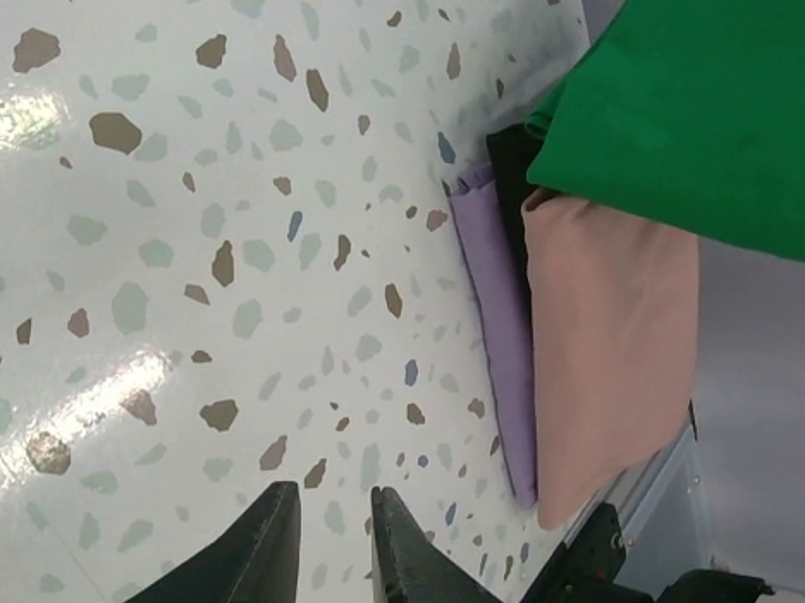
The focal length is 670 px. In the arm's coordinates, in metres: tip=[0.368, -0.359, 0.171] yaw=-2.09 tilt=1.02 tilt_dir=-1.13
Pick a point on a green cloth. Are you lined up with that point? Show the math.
Green cloth: at (735, 112)
Where the gripper would land if lowered vertically: (69, 422)
Error right in the image ≈ 0.258 m
Error up in the image ≈ 0.144 m
Image right, in the arm's axes = (cos(yaw), sin(yaw)) = (cos(-2.09), sin(-2.09)) = (-0.496, -0.868)
Image up, in the arm's axes = (-sin(yaw), cos(yaw)) = (0.868, -0.496)
Move = error right · image right + error up · image up = 0.258 · (-0.496, -0.868) + 0.144 · (0.868, -0.496) = (-0.003, -0.295) m
Target = tip + move = (0.368, -0.359) + (-0.003, -0.295) = (0.365, -0.654) m
Length of the move = √((-0.003)² + (-0.295)²) = 0.295 m
Lined up (within 0.02 m)? 0.295 ≥ 0.02, so no
